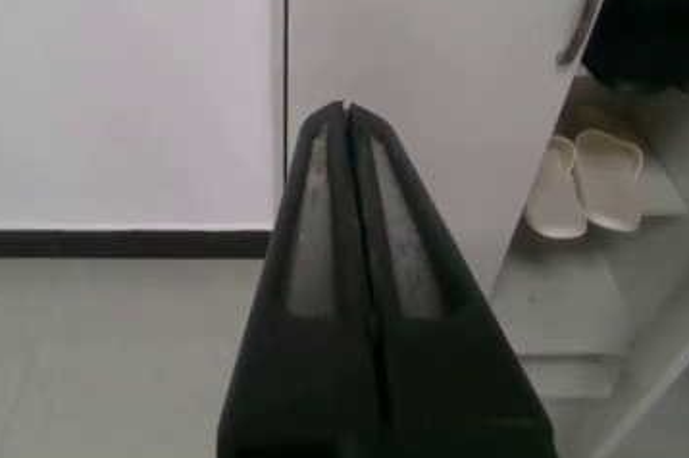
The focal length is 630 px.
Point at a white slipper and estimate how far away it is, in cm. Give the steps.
Location: (611, 154)
Edge pixels: (574, 168), (638, 171)
Span in pixels = √((638 - 574)² + (171 - 168)²) = 64 px
Real span ≈ 8.9 cm
Depth = focal length × real span / span in pixels = 630 × 8.9 / 64 = 87.6 cm
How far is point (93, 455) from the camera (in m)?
1.022
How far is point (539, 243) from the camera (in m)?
1.118
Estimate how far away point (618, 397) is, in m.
1.043
